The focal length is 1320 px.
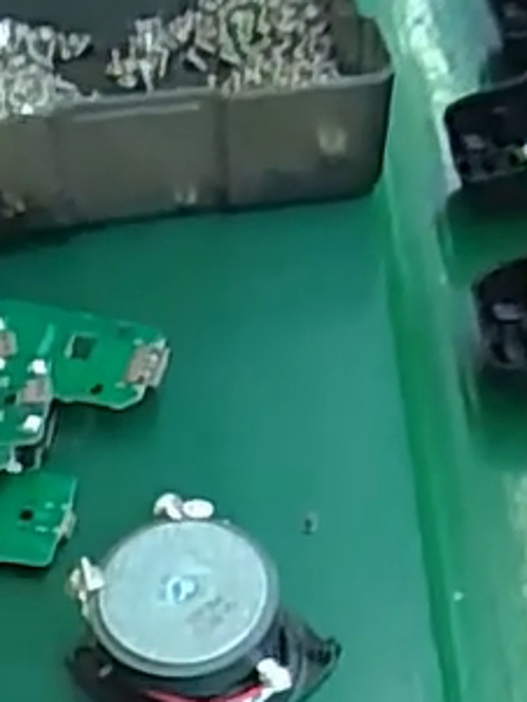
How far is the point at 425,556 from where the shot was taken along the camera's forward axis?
1.186 ft

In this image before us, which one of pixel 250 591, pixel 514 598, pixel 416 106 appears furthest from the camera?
pixel 416 106

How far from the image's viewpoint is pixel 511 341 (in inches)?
16.08

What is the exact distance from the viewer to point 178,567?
0.31 m

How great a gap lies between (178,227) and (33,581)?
0.15 m

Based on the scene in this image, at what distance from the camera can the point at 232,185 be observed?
0.44 meters

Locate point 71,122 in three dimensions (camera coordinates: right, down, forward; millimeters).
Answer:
(-59, -69, 412)

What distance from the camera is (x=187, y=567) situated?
0.31m

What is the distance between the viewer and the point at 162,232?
447 millimetres

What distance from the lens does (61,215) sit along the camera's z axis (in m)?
0.44

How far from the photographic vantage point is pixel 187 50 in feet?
1.64

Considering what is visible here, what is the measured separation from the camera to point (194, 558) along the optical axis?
1.021ft

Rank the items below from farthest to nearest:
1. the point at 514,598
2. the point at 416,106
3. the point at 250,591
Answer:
the point at 416,106 → the point at 514,598 → the point at 250,591

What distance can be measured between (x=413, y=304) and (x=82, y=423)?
114mm

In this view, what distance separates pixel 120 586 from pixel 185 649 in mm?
24

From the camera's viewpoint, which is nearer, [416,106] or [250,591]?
[250,591]

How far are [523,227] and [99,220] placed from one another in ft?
0.45

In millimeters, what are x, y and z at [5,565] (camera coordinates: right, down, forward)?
(-69, 58, 348)

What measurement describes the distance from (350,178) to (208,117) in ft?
0.18

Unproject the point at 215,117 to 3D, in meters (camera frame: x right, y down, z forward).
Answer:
(-0.015, -0.071, 0.419)

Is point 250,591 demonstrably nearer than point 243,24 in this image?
Yes

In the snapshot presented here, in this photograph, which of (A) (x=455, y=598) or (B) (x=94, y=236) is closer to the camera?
(A) (x=455, y=598)

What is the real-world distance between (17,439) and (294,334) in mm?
101
